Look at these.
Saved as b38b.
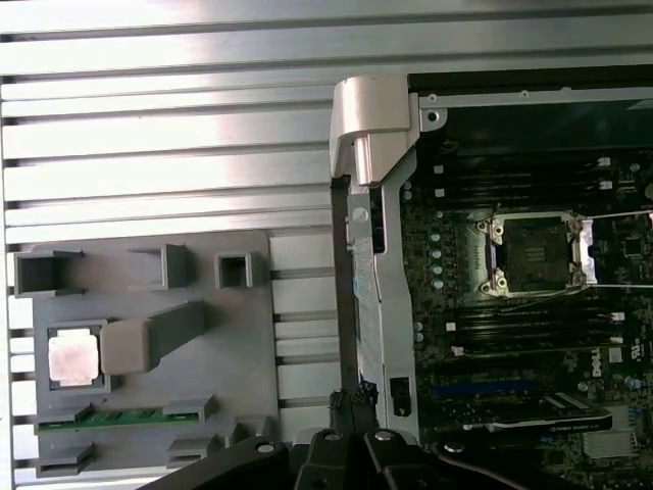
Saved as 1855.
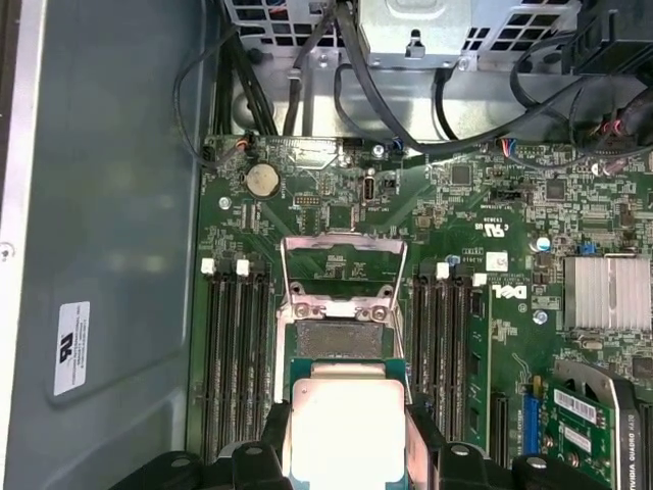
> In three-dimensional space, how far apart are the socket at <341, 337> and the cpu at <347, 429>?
0.091 m
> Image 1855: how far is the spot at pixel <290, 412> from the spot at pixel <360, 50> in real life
0.157 m
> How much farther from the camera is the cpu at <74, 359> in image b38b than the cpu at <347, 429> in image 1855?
0.201 m
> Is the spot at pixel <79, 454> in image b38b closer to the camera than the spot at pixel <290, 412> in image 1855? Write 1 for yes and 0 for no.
0
